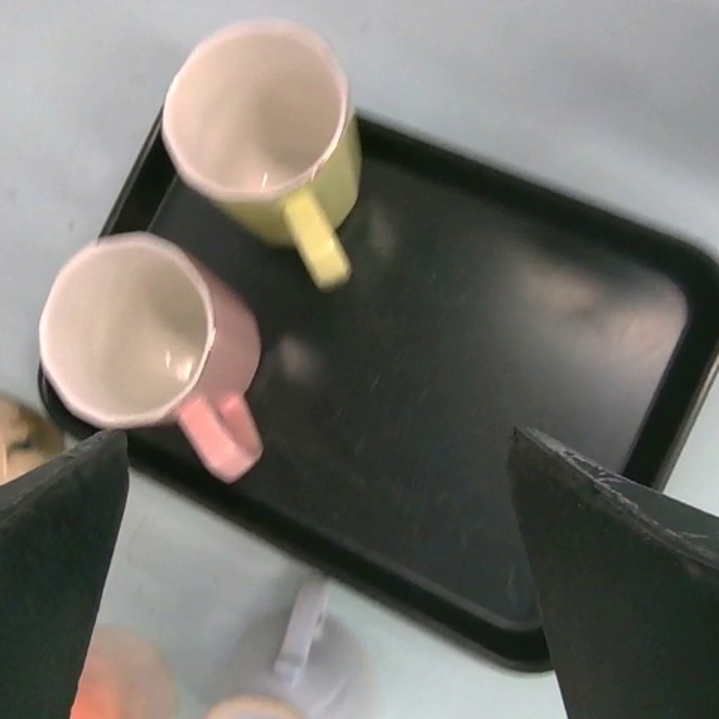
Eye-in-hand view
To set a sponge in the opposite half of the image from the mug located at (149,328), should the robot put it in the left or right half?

Right.

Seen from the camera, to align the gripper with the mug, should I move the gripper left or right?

Left.

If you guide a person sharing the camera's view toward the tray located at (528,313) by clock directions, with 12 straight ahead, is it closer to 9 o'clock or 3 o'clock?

3 o'clock.

